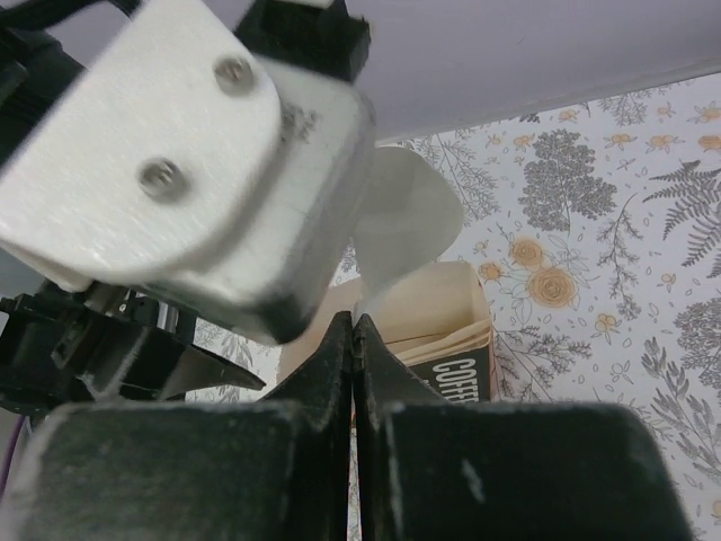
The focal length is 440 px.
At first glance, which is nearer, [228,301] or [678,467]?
[228,301]

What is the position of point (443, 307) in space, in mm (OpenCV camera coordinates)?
(54, 22, 281)

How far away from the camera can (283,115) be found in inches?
2.54

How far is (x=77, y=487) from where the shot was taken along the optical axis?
1.21 inches

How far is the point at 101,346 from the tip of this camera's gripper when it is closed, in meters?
0.090

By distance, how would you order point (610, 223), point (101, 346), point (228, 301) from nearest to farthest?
point (228, 301) < point (101, 346) < point (610, 223)

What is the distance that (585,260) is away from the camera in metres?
0.399

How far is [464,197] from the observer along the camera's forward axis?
1.520 ft

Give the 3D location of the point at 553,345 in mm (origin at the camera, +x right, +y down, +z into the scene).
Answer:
(165, 62, 371)

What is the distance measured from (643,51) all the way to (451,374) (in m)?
0.477

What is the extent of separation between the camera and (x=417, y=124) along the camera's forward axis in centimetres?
55.9

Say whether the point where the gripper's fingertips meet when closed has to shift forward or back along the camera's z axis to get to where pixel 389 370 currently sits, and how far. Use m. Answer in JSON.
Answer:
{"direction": "back", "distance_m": 0.054}

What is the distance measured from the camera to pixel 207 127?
6.0cm

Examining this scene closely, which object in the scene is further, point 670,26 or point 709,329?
point 670,26

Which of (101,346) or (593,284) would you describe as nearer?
(101,346)

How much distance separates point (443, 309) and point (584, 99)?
0.371m

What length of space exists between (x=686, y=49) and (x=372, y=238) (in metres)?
0.582

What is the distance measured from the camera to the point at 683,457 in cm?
31.3

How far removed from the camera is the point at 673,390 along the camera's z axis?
334 mm

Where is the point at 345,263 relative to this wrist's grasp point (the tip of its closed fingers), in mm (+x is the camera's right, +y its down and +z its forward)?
(-12, -27, 311)

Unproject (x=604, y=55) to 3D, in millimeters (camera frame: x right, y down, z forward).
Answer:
(286, -252, 509)

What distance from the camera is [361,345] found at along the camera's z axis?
114 mm

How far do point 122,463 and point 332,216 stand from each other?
0.147 ft

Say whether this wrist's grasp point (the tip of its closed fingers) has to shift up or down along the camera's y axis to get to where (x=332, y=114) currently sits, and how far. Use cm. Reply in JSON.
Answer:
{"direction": "up", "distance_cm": 4.1}

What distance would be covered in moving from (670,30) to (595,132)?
0.159m

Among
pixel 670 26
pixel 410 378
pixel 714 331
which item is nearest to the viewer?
pixel 410 378

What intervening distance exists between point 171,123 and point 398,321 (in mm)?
238
